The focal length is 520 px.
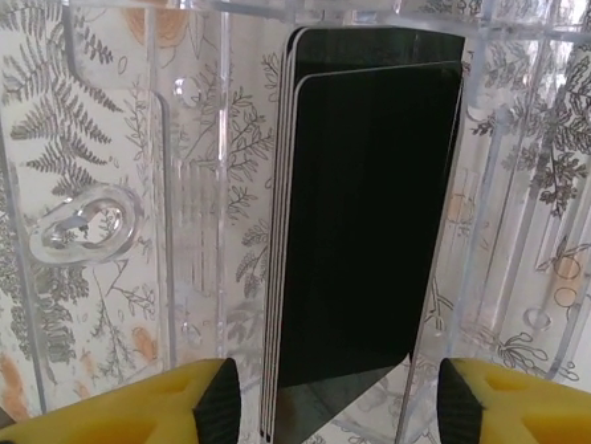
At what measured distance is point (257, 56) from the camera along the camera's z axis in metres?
0.177

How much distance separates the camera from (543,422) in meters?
0.070

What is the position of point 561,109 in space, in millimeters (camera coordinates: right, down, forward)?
(68, -29, 127)

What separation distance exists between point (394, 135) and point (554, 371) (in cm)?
9.5

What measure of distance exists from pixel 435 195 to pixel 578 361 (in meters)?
0.065

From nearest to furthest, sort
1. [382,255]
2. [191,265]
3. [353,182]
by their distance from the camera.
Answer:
[353,182]
[382,255]
[191,265]

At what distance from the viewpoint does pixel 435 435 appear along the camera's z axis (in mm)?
187

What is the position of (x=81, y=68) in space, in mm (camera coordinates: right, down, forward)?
(-96, -69, 234)

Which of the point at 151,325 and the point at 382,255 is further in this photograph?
the point at 151,325

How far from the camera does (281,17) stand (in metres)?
0.166

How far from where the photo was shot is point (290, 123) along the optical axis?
84 millimetres

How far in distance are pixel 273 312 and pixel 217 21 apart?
0.400 feet

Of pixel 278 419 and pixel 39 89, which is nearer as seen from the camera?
pixel 278 419

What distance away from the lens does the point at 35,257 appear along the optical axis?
319 millimetres

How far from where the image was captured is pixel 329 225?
0.102 meters

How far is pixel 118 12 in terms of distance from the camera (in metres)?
0.209

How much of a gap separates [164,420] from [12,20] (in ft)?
0.827

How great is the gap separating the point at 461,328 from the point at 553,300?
31mm

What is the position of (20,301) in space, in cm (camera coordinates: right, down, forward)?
(-18.0, 5.2, 35.1)

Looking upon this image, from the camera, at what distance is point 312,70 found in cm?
8.4

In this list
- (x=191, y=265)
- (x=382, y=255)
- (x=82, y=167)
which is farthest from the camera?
(x=82, y=167)

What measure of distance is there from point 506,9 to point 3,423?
54.8 cm

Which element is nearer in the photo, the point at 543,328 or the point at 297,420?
the point at 297,420
